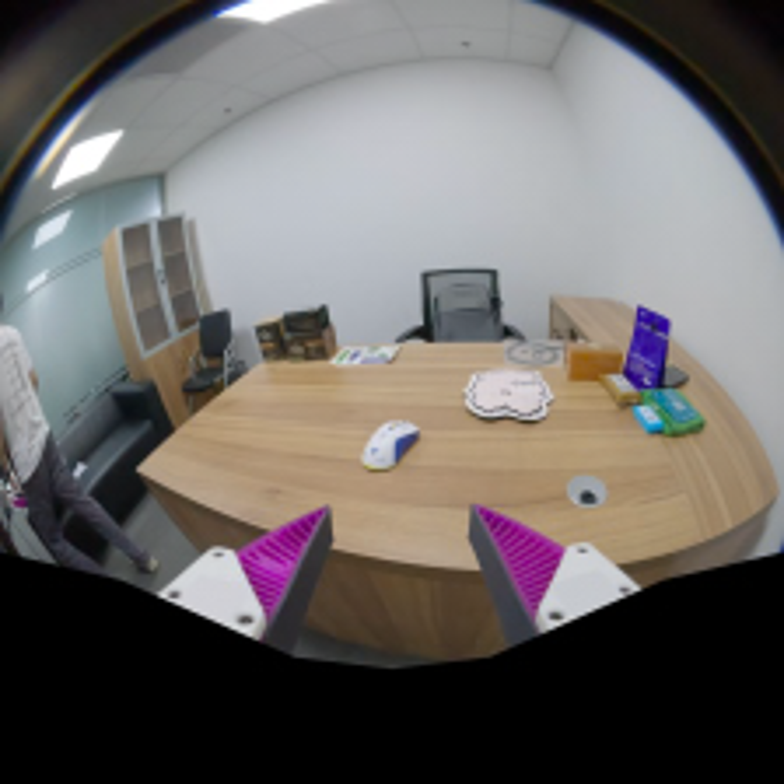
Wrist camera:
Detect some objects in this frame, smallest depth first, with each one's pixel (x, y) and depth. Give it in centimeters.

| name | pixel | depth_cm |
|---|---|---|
| white computer mouse | [390, 442] | 50.4 |
| brown small box | [586, 362] | 62.6 |
| paper booklet | [351, 355] | 98.8 |
| wooden cabinet | [561, 327] | 129.2 |
| black office chair | [463, 306] | 147.6 |
| wooden cabinet | [155, 302] | 198.5 |
| black office chair | [215, 330] | 237.6 |

